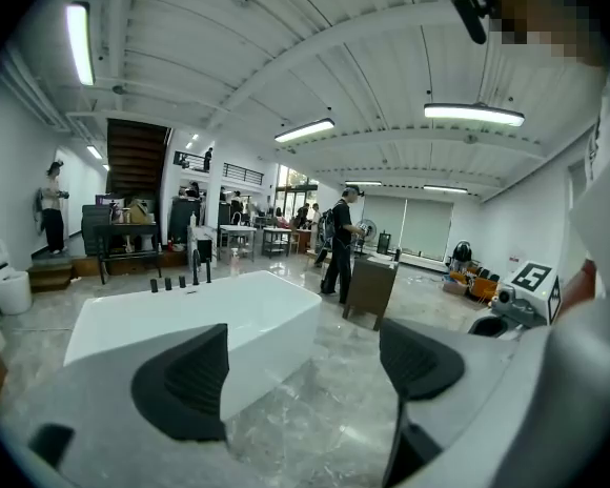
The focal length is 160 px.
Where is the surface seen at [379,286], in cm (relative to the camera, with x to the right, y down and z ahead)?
(79.2, 45.3, 157.3)

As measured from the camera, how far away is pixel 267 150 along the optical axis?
3661 mm

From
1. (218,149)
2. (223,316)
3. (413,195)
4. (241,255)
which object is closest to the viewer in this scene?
(223,316)

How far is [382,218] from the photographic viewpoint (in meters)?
5.28

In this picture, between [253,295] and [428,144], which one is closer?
[253,295]

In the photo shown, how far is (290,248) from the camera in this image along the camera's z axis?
4.79 metres

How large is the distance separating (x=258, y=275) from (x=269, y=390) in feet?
3.13

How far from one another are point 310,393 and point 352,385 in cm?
32.9

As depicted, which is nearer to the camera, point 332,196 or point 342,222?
point 342,222

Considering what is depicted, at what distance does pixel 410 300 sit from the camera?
245.1 centimetres

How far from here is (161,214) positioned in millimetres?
2452

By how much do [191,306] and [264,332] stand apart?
2.189 ft

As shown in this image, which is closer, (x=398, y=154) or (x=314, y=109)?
(x=314, y=109)

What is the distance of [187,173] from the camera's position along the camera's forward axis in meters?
6.59

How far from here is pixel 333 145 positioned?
283.6cm

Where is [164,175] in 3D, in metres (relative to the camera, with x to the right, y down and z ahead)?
(-2.747, -1.374, 2.367)

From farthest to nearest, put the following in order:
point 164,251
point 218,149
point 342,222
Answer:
point 218,149, point 164,251, point 342,222

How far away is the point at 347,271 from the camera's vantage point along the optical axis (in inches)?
83.94

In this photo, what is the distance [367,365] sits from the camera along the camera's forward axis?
3.653 feet

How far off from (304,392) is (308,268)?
2.93m

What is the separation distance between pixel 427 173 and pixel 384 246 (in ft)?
9.05

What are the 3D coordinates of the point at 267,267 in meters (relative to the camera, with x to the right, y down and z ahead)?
(-0.809, 0.513, 3.358)

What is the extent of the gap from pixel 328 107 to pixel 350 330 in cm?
301.0
